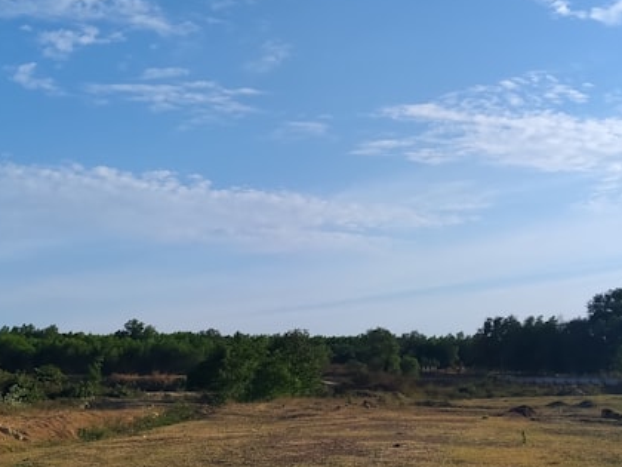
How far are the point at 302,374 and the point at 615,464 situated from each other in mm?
41881

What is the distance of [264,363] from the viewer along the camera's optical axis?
60317 mm

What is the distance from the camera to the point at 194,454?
26.7 m

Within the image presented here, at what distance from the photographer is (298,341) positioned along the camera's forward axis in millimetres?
67038

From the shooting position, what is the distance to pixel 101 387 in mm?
68990

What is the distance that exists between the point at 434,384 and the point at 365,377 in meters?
5.92

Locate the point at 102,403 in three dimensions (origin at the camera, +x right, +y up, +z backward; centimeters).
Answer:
(-1139, -935, -5586)

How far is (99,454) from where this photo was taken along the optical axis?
28121mm

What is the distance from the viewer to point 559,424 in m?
37.5

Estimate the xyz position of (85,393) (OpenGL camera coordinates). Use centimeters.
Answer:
(-1414, -1005, -6387)

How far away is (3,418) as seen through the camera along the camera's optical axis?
44573 millimetres

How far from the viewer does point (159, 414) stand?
49168 millimetres

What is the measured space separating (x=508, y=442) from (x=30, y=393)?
118ft

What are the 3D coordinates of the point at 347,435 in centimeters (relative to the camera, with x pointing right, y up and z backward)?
(113, -641, -3262)

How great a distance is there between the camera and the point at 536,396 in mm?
63379

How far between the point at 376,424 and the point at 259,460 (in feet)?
43.9
